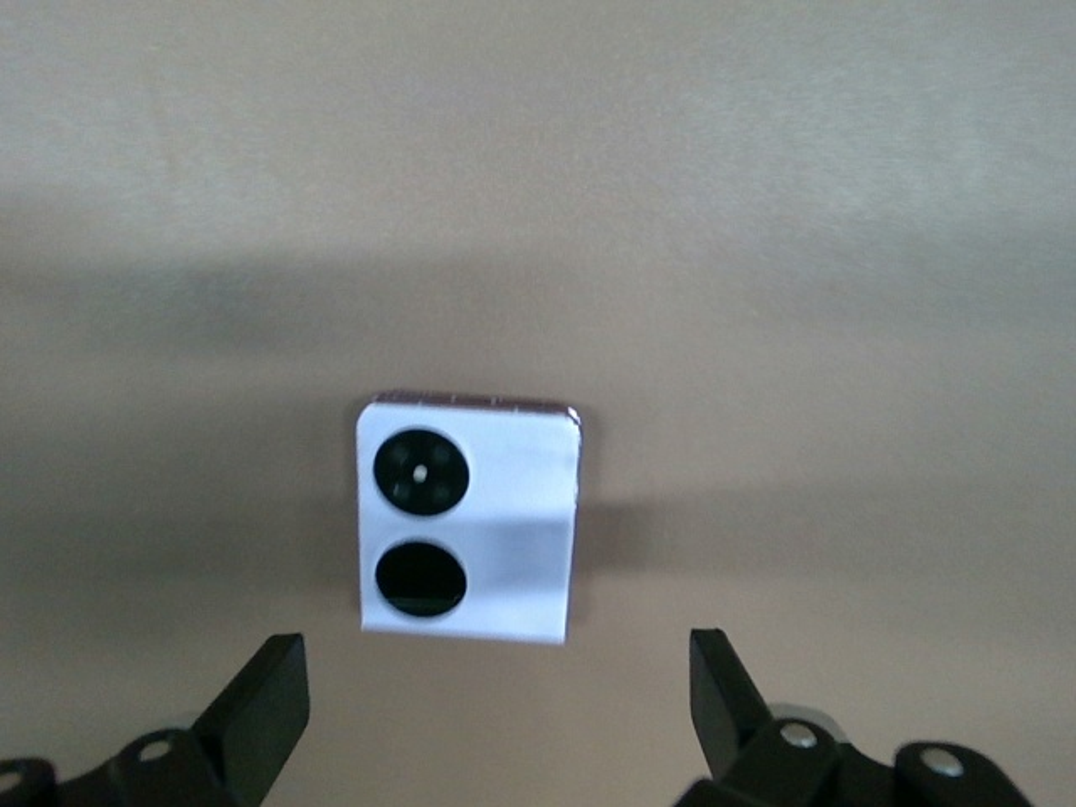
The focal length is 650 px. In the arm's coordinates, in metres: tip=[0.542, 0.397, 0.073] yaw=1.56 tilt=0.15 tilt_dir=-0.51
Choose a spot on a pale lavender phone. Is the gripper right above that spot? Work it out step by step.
Pale lavender phone: at (505, 506)
Going straight down, the gripper lands at: (519, 545)
Gap right in the picture ≈ -0.005 m
Gap up in the picture ≈ 0.014 m
Picture right, in the arm's axes = (cos(yaw), sin(yaw)) = (cos(1.56), sin(1.56)) = (0.011, 1.000)
Picture up, in the arm's axes = (-sin(yaw), cos(yaw)) = (-1.000, 0.011)
Move = gap right × picture right + gap up × picture up = -0.005 × (0.011, 1.000) + 0.014 × (-1.000, 0.011) = (-0.014, -0.005) m
Goal = tip + move = (0.542, 0.397) + (-0.014, -0.005) = (0.528, 0.392) m
Length of the move = √((-0.014)² + (-0.005)²) = 0.015 m
Lined up (within 0.02 m)? 0.015 < 0.02, so yes
